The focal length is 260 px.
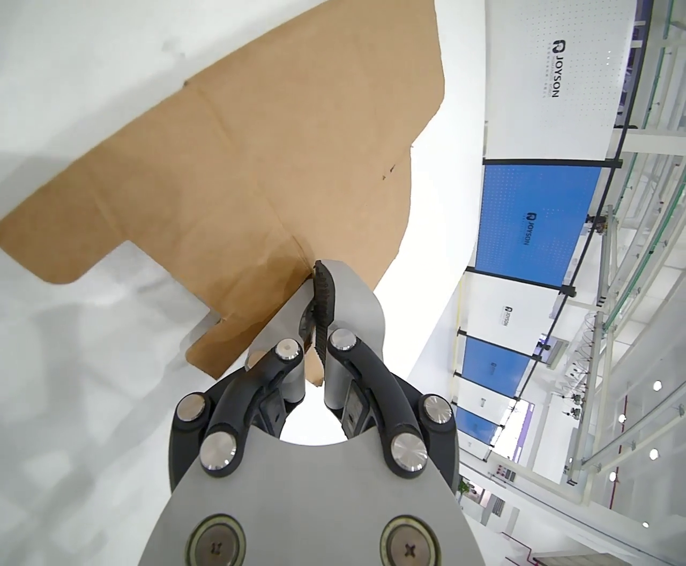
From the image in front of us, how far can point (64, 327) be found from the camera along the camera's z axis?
0.244ft

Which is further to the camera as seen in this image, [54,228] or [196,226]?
[196,226]

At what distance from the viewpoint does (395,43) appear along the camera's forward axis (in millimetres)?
154

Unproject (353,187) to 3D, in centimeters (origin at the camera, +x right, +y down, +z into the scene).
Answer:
(1.6, -5.3, 15.7)

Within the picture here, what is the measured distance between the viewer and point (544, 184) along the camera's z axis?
83.48 inches

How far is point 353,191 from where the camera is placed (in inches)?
6.22

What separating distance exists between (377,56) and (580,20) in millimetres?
2552

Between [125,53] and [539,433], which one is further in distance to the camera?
[539,433]

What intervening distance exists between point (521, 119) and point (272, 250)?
272.9cm

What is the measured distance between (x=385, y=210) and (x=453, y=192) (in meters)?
0.164

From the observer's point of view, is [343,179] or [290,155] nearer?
[290,155]

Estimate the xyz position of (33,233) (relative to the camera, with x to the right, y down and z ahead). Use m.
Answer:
(-0.075, -0.011, 0.065)

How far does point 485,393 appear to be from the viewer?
406.1 centimetres

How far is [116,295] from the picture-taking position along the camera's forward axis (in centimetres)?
8.2

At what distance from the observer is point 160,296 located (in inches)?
3.64

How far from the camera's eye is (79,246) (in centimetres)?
7.3

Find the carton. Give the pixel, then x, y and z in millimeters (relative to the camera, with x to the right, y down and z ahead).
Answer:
(225, 176), at (-38, -37, 99)

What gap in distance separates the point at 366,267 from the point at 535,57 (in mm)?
2605
